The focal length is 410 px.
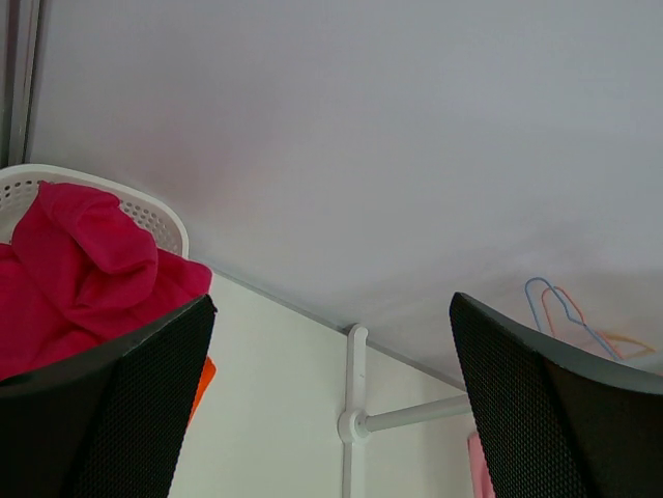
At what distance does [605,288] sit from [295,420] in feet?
1.726

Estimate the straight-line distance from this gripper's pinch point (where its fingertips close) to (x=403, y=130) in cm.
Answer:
34.1

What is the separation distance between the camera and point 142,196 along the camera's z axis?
0.557 metres

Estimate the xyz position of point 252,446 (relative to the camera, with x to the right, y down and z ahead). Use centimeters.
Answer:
(-11.8, 27.7, 57.4)

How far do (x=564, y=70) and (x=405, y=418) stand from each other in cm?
49.3

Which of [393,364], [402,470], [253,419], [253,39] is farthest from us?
[393,364]

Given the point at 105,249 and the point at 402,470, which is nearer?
the point at 105,249

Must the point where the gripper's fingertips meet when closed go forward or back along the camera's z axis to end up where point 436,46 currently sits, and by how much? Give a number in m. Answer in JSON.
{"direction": "forward", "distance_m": 0.224}

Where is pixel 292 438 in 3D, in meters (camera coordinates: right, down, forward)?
(-0.065, 0.285, 0.617)

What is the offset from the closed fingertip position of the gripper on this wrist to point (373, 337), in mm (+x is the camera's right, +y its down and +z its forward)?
(79, 154, 667)

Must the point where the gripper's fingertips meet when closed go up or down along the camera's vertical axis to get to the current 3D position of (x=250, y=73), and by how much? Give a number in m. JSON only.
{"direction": "up", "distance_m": 0.201}

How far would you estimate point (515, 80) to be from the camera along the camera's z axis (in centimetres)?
39.1

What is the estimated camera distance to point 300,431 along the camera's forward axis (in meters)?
0.631

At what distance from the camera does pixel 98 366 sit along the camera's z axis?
8.2 centimetres

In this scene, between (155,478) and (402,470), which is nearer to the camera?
(155,478)

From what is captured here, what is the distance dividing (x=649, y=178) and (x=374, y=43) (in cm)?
35.6

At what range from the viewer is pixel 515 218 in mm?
529

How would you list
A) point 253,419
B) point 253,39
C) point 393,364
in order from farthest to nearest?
point 393,364
point 253,419
point 253,39

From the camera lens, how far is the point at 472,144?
45.0 cm

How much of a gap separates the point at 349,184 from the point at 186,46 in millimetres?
233

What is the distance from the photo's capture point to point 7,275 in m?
0.398

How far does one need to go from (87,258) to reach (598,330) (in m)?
0.798

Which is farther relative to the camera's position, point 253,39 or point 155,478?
point 253,39

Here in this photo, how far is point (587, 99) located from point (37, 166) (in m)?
0.628

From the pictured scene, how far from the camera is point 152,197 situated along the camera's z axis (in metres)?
0.568

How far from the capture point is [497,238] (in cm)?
56.2

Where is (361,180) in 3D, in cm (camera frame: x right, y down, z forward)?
(3.2, -9.0, 50.6)
